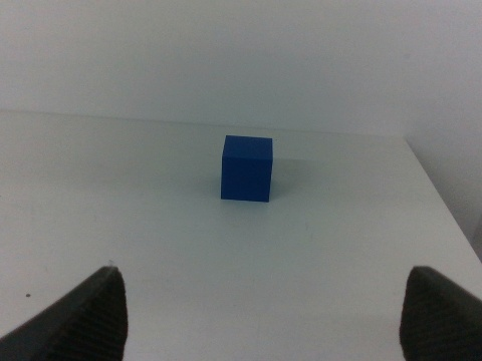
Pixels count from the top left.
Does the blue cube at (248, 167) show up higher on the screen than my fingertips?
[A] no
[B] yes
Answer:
[B] yes
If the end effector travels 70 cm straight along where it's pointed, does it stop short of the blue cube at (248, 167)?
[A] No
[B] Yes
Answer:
[A] No
